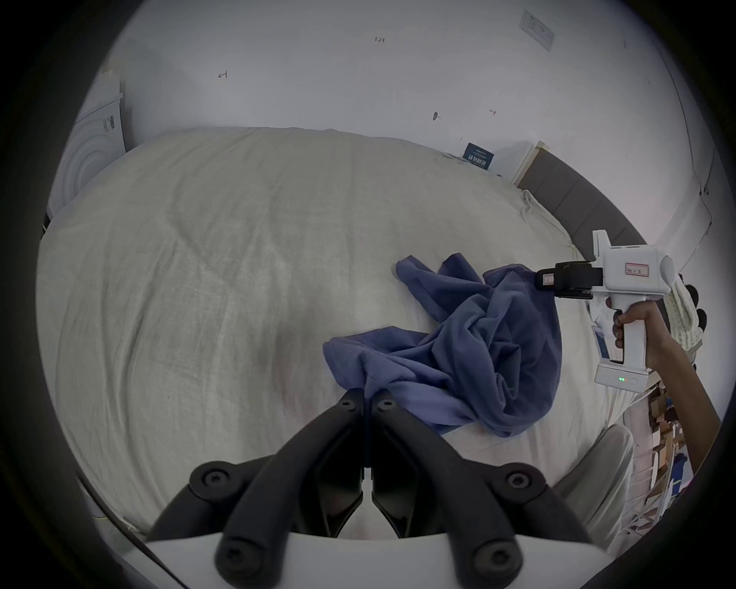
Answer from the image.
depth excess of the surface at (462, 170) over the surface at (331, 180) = 319 millimeters.
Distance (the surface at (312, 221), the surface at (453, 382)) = 289 millimeters.
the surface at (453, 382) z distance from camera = 173 millimeters.
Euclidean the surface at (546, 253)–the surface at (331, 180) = 633 millimeters.
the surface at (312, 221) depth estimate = 318 millimeters.
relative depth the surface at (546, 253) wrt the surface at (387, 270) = 208 millimeters.
